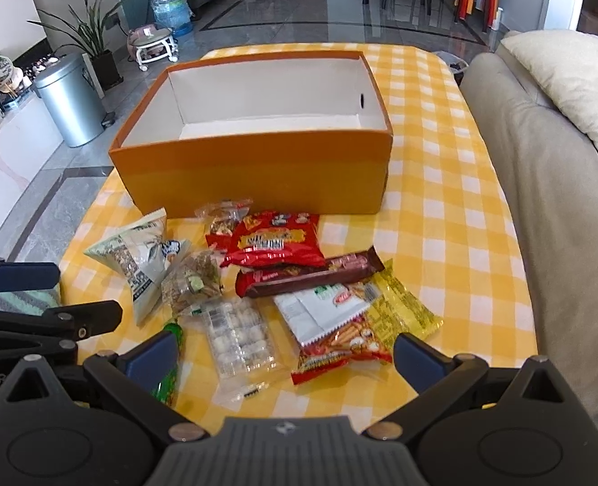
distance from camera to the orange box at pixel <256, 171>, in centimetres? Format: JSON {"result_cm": 33.4}
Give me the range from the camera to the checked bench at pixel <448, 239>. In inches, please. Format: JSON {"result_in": 14.0}
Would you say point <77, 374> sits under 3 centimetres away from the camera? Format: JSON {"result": false}
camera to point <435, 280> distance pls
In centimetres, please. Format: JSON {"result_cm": 32.6}
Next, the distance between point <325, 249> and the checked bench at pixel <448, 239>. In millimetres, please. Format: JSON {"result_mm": 141}
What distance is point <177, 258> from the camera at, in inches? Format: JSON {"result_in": 12.7}
